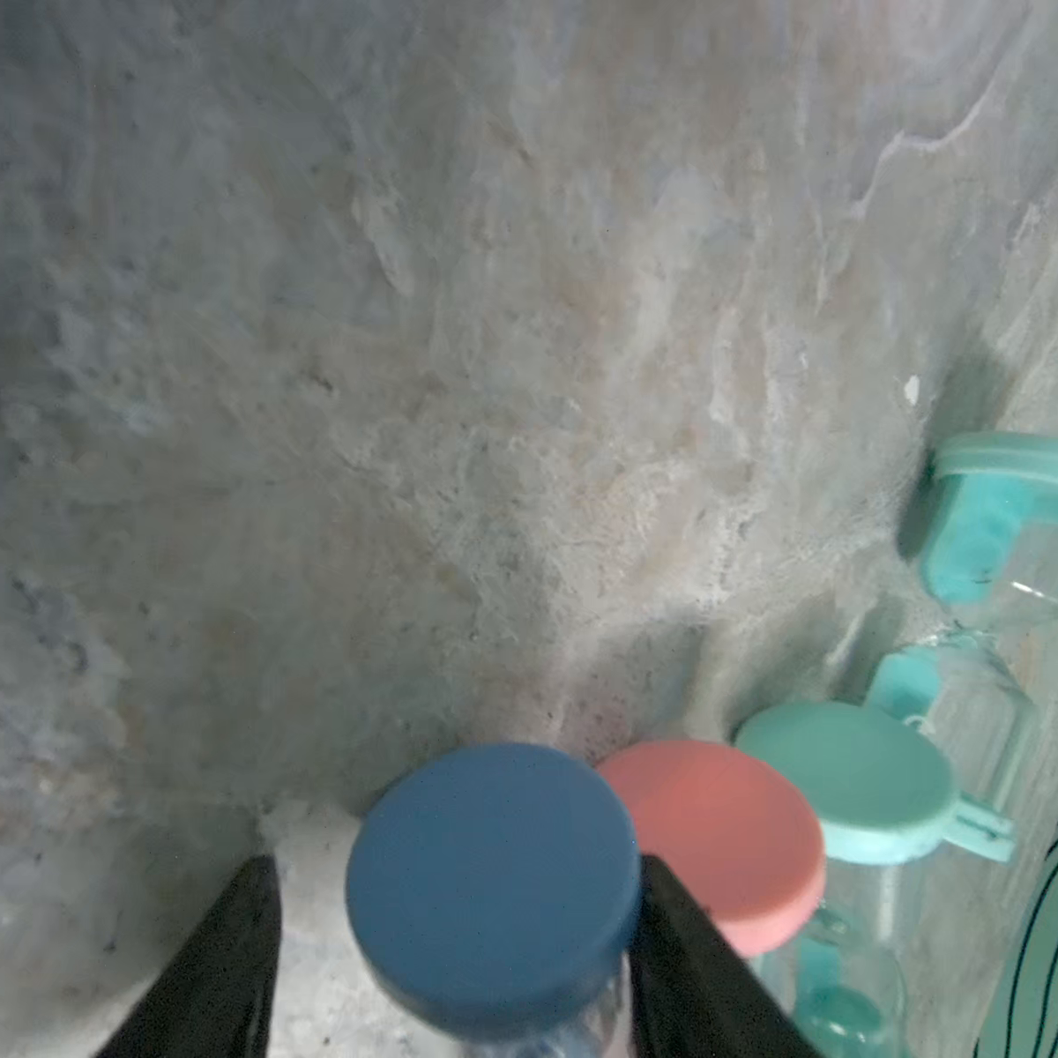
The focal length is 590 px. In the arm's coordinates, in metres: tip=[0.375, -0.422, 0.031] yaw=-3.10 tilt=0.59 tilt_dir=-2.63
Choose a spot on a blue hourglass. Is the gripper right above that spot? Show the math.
Blue hourglass: pixel (493, 878)
Spot straight below the gripper: (445, 875)
Gap right in the image: about -0.001 m
Gap up in the image: about 0.010 m
Image right, in the arm's axes = (cos(yaw), sin(yaw)) = (cos(-3.10), sin(-3.10)) = (-0.999, -0.042)
Image up, in the arm's axes = (-sin(yaw), cos(yaw)) = (0.042, -0.999)
Move = gap right * image right + gap up * image up = -0.001 * (-0.999, -0.042) + 0.010 * (0.042, -0.999) = (0.001, -0.010) m
Goal = tip + move = (0.375, -0.422) + (0.001, -0.010) = (0.376, -0.432) m
Length of the move = sqrt(0.001^2 + (-0.010)^2) = 0.010 m
Lined up (within 0.02 m)? 0.010 < 0.02, so yes
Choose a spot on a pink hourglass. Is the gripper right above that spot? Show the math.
Pink hourglass: pixel (723, 826)
Spot straight below the gripper: (445, 875)
Gap right in the image: about 0.054 m
Gap up in the image: about -0.004 m
Image right, in the arm's axes = (cos(yaw), sin(yaw)) = (cos(-3.10), sin(-3.10)) = (-0.999, -0.042)
Image up, in the arm's axes = (-sin(yaw), cos(yaw)) = (0.042, -0.999)
Move = gap right * image right + gap up * image up = 0.054 * (-0.999, -0.042) + (-0.004) * (0.042, -0.999) = (-0.054, 0.002) m
Goal = tip + move = (0.375, -0.422) + (-0.054, 0.002) = (0.321, -0.420) m
Length of the move = sqrt((-0.054)^2 + 0.002^2) = 0.054 m
Lined up (within 0.02 m)? 0.054 >= 0.02, so no
